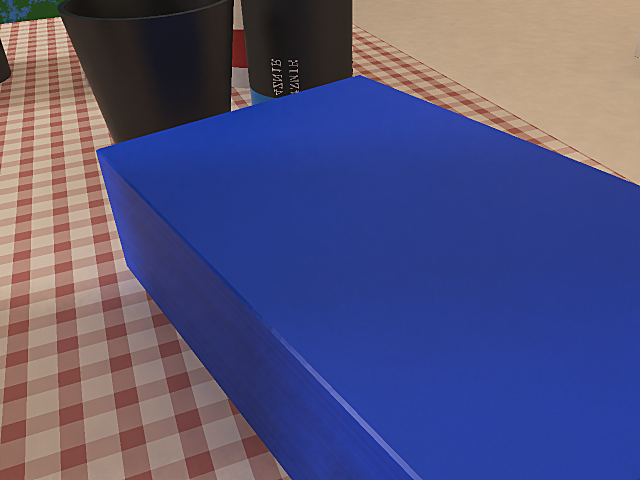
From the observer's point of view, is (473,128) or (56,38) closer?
(473,128)

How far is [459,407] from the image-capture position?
118 mm

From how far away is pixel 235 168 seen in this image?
207 millimetres

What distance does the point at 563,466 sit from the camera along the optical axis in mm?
106

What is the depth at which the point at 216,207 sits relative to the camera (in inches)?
7.31

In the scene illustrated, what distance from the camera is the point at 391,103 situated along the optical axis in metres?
0.252

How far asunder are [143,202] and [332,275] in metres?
0.075

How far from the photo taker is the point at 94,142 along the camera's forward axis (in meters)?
0.365

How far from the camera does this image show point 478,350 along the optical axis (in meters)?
0.131

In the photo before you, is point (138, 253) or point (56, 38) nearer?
point (138, 253)

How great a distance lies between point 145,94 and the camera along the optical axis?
283 millimetres

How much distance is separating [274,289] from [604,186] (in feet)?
0.366

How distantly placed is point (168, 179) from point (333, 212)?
0.061m

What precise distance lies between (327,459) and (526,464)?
48 millimetres

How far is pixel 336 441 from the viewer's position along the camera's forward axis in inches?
5.11

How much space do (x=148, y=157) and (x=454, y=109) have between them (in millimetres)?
234

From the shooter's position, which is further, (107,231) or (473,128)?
(107,231)

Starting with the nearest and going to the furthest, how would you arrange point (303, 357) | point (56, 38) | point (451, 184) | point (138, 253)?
point (303, 357), point (451, 184), point (138, 253), point (56, 38)

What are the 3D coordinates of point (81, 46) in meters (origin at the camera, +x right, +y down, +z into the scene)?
(-0.111, -0.090, 0.277)

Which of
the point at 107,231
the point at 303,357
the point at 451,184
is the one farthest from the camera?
the point at 107,231

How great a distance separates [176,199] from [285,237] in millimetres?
43

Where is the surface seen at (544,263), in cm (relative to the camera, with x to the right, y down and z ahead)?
(5.9, 0.6, 15.6)

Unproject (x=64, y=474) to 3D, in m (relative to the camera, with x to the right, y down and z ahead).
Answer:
(-0.074, 0.068, 0.173)
